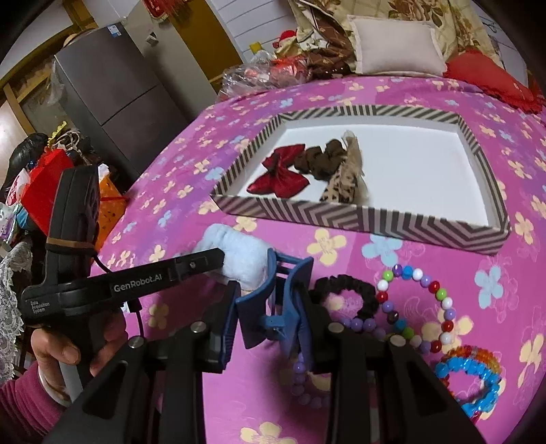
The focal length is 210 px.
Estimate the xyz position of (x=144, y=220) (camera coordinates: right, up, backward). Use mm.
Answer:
(-256, 29, -400)

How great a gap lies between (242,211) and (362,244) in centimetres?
14.5

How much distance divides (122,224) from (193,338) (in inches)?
20.71

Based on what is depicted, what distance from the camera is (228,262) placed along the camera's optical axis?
0.182m

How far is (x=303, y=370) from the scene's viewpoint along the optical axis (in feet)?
0.416

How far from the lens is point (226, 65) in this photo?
3.364 ft

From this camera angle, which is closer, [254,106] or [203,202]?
[203,202]

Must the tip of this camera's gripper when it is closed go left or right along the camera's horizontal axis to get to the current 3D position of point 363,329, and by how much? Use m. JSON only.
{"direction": "right", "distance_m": 0.068}

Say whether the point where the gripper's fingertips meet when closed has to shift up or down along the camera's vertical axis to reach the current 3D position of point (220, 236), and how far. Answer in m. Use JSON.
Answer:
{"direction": "up", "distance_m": 0.034}

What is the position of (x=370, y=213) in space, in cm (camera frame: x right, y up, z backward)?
(8.5, 1.6, -15.1)

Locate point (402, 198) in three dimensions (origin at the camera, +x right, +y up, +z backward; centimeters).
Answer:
(14.4, 3.6, -17.8)

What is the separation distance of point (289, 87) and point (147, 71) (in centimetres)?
108.9

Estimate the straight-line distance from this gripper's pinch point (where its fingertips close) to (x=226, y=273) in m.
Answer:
0.063

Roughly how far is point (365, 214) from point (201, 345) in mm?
149

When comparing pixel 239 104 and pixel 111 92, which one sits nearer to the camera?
pixel 239 104

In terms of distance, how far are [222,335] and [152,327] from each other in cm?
20.3

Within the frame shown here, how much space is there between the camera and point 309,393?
116 millimetres

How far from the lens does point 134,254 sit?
33.7 cm

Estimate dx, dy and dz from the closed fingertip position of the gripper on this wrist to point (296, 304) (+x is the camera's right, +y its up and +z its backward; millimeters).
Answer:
(15, 1, 30)

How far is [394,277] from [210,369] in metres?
0.148

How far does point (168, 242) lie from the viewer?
12.00 inches

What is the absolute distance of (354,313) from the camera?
14.1 cm

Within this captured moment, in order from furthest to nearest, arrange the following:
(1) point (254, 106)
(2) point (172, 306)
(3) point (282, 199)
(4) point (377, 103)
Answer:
(1) point (254, 106) → (4) point (377, 103) → (2) point (172, 306) → (3) point (282, 199)

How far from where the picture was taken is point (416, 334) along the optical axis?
107 mm

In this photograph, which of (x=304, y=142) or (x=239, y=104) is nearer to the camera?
(x=304, y=142)

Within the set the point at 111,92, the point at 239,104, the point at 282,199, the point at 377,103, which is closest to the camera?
the point at 282,199

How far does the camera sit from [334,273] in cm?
17.0
